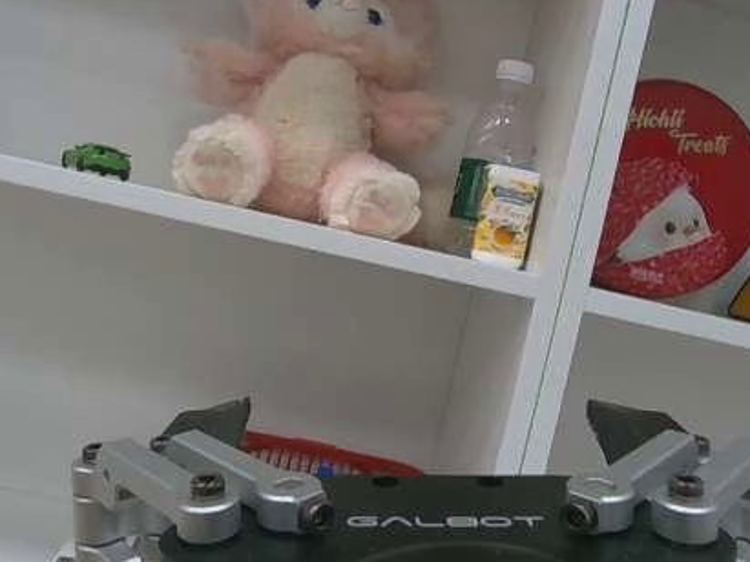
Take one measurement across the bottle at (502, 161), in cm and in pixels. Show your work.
Real size: about 6.2 cm
Endpoints: (463, 151), (532, 169)
Apparent size = sqrt((532 - 463)^2 + (169 - 151)^2) = 71 px
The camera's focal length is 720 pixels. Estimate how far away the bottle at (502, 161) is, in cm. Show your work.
Depth = focal length * real size / apparent size = 720 * 6.2 / 71 = 62.9 cm
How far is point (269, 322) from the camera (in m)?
0.764
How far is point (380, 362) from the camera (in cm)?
77.3
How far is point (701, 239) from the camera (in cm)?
70.8
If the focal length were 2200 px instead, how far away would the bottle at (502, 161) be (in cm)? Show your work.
Depth = focal length * real size / apparent size = 2200 * 6.2 / 71 = 192.1 cm
